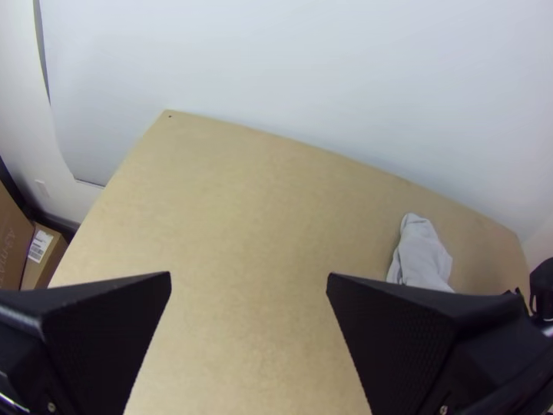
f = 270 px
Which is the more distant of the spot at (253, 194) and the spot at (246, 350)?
the spot at (253, 194)
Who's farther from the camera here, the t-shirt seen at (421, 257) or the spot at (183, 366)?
the t-shirt seen at (421, 257)
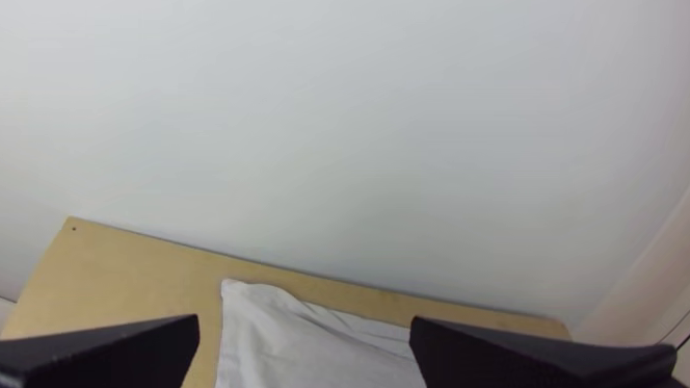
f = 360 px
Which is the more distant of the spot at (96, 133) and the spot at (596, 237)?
the spot at (596, 237)
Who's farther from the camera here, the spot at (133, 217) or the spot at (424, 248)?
the spot at (424, 248)
